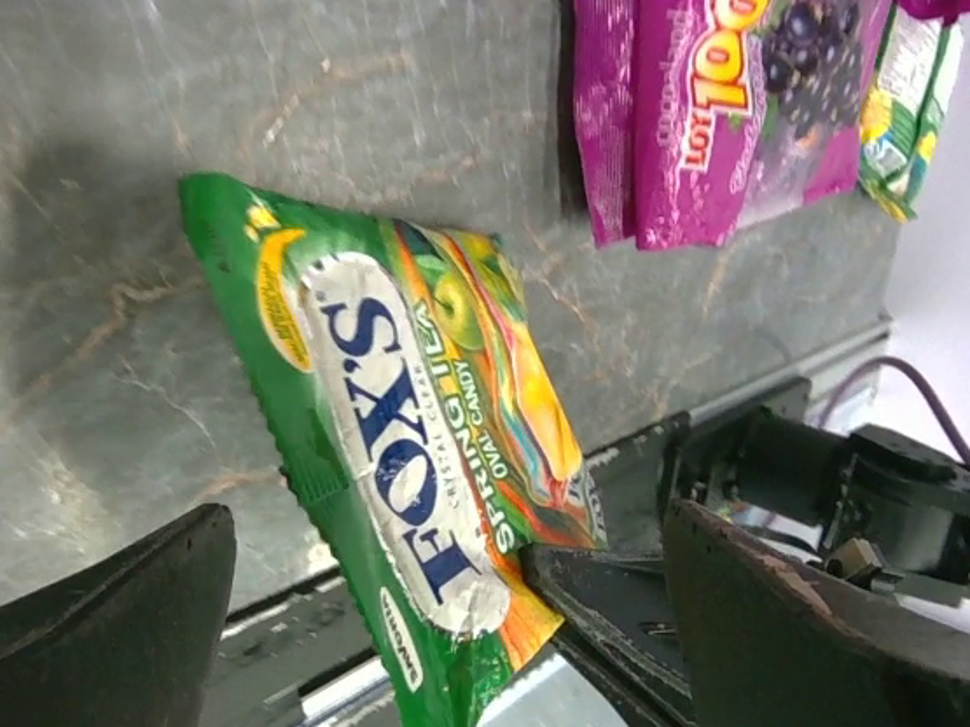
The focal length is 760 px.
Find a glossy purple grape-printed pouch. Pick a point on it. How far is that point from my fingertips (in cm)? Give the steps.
Where the fingertips would meet: pixel (444, 516), depth ≈ 14.9 cm
Glossy purple grape-printed pouch: pixel (609, 219), depth ≈ 29.9 cm
Forward = object depth - fingertip depth = 29.9 - 14.9 = 15.0 cm
Right of the fingertips ≈ 6.3 cm
Down from the fingertips ≈ -9.9 cm
Straight-line distance = sqrt(forward^2 + right^2 + down^2) = sqrt(15.0^2 + 6.3^2 + (-9.9)^2) = 19.0 cm
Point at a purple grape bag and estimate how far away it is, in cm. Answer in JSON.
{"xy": [754, 69], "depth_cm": 27.6}
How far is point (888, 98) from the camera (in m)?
0.48
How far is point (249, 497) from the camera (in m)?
0.24
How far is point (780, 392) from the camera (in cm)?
53.5
